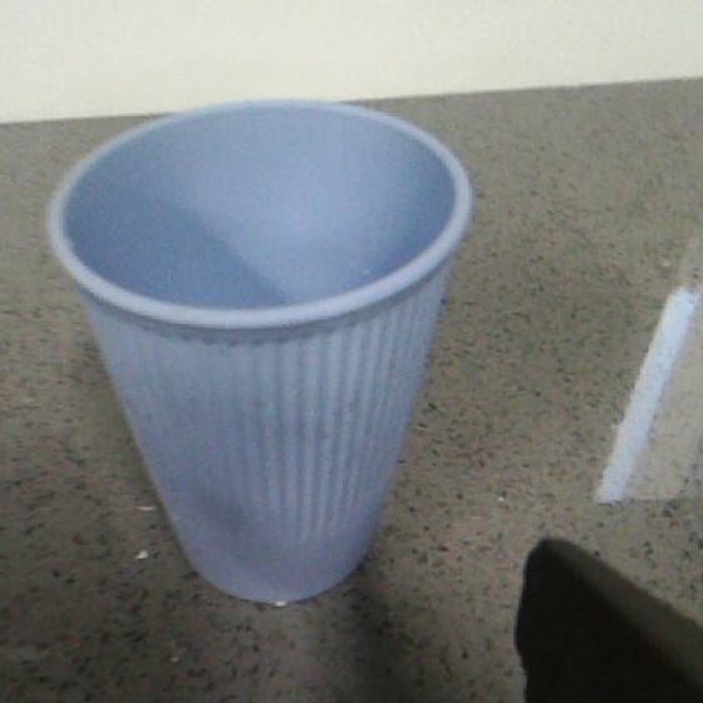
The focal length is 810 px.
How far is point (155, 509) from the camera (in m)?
0.242
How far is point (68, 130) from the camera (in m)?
0.429
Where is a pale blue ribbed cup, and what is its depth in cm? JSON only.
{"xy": [256, 250], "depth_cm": 20.9}
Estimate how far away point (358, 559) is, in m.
0.219
